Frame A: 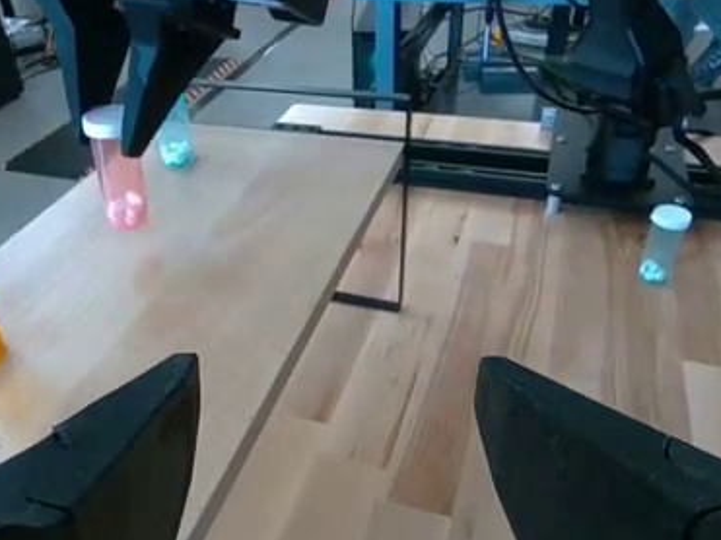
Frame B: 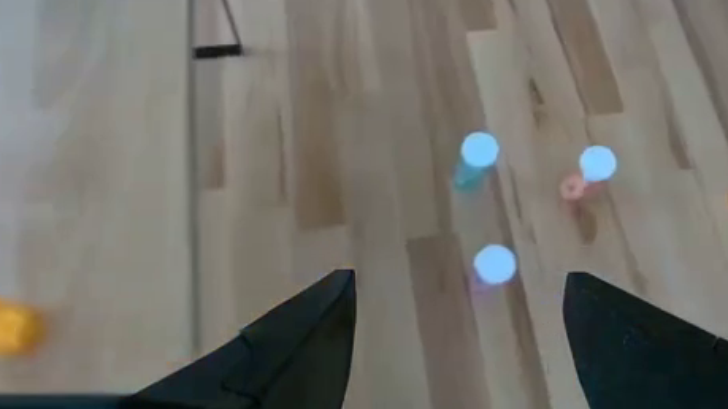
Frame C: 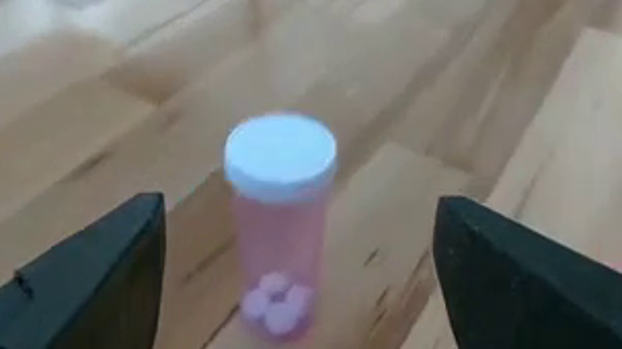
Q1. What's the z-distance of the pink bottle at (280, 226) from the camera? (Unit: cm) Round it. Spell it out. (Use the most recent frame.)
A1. sixteen centimetres

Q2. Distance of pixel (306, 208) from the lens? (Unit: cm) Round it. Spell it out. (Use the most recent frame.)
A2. fifteen centimetres

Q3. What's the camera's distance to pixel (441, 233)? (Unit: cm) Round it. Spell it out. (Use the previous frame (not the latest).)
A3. forty-one centimetres

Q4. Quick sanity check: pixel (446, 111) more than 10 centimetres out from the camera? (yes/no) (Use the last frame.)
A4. yes

